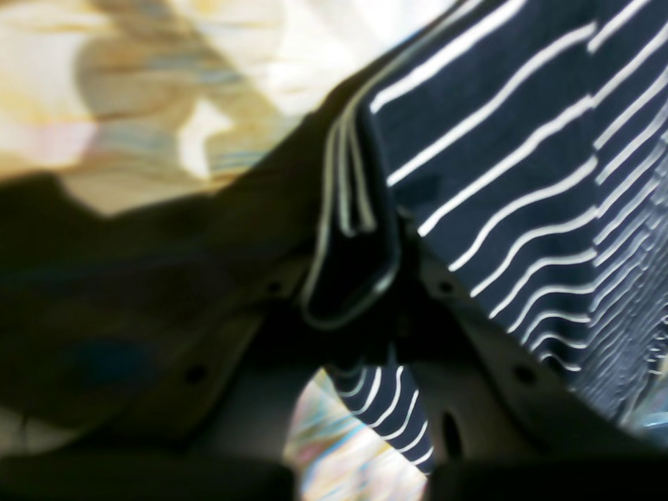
1. distance the T-shirt at (542,175) and the spot at (343,56)
Answer in a sentence.
The distance separating the T-shirt at (542,175) and the spot at (343,56) is roughly 11.1 cm.
2. Say the depth of the spot at (33,99). Answer in a sentence.
From the lens, the spot at (33,99) is about 8.3 cm away.
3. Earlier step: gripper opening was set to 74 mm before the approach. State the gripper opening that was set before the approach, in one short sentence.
The gripper opening was set to 74 mm.
4. Is the spot at (241,81) or the T-shirt at (542,175) the nearer one? Answer in a sentence.
Out of the spot at (241,81) and the T-shirt at (542,175), closest to the camera is the spot at (241,81).
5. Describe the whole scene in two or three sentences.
A dark navy item with white stripes is seen close up, with a folded part of it between the dark jaws of a gripper. Behind it is a blurry, brightly lit surface with pale, multicoloured patches. A large dark shadow covers much of the left side.
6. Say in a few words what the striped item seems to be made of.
Soft woven or knitted fabric
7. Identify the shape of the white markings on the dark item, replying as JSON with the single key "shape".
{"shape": "wavy lines"}
8. how far apart the spot at (362,202) and the spot at (470,161)
Answer in a sentence.
The estimated distance from the spot at (470,161) to the spot at (362,202) is 6.4 cm.
